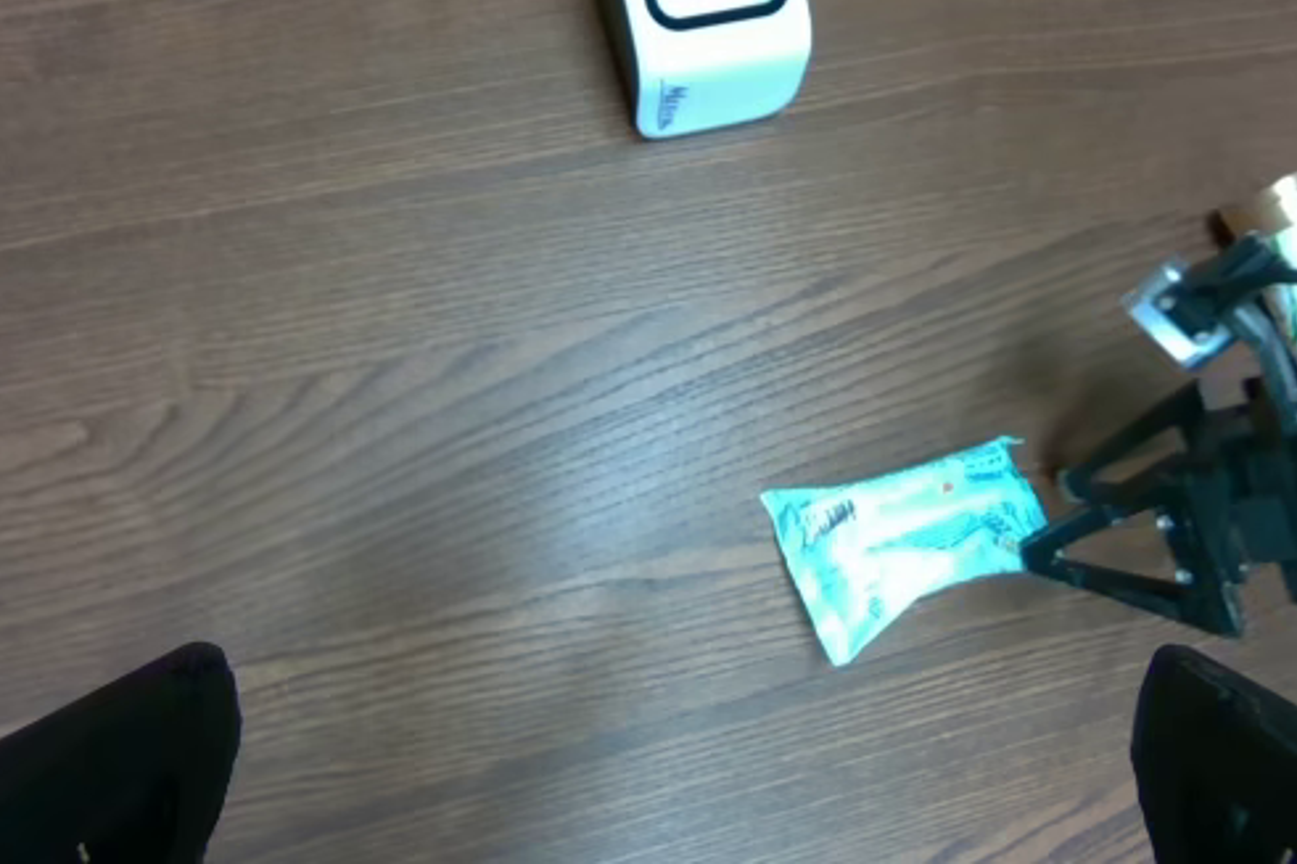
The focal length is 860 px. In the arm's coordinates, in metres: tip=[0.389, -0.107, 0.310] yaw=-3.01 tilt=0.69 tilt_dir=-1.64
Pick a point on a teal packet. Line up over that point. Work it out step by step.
Teal packet: pixel (899, 535)
Spot straight below the gripper: (557, 610)
Offset right in the picture ≈ 0.169 m
Offset up in the picture ≈ 0.037 m
Picture right, in the arm's axes = (cos(yaw), sin(yaw)) = (cos(-3.01), sin(-3.01)) = (-0.991, -0.131)
Picture up, in the arm's axes = (-sin(yaw), cos(yaw)) = (0.131, -0.991)
Move = offset right × picture right + offset up × picture up = 0.169 × (-0.991, -0.131) + 0.037 × (0.131, -0.991) = (-0.163, -0.059) m
New position = tip + move = (0.389, -0.107) + (-0.163, -0.059) = (0.226, -0.166) m
Length of the move = √((-0.163)² + (-0.059)²) = 0.173 m
Lined up before moving (within 0.02 m)? 0.173 ≥ 0.02, so no
